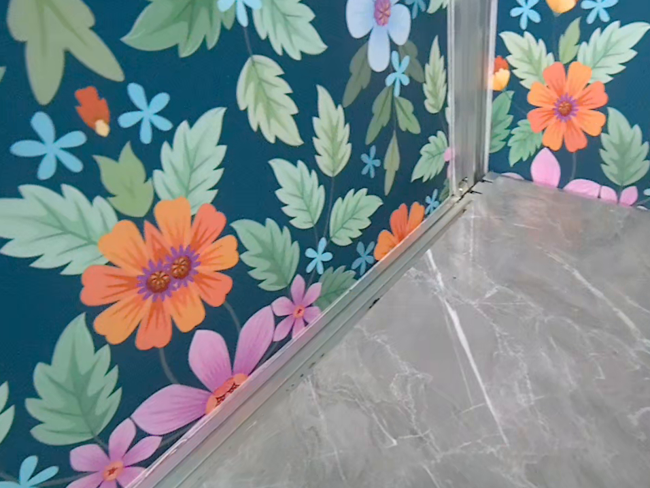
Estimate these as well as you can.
| distant one of point (647, 62), point (436, 131) | point (436, 131) |
| camera depth of point (523, 134) | 20 in |
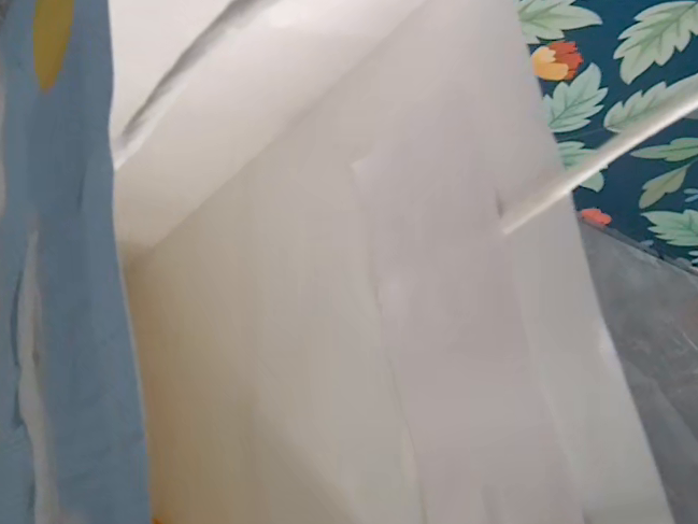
| distant one of point (601, 116), point (4, 402) | point (601, 116) |
| camera depth of point (673, 453) | 26 in |
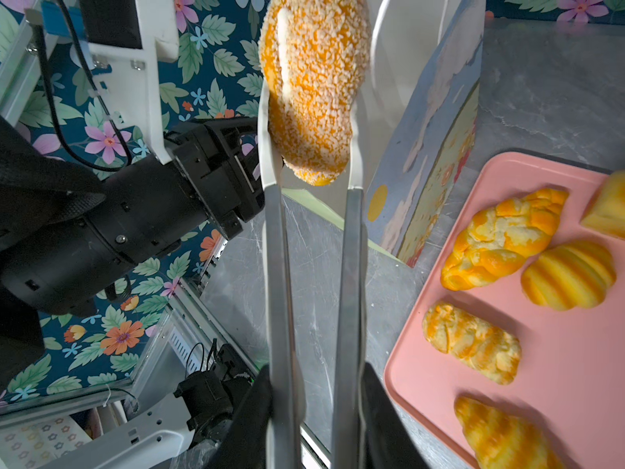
| distant one of point (231, 405), point (120, 421) | point (120, 421) |
| camera depth of point (244, 25) | 21 in |
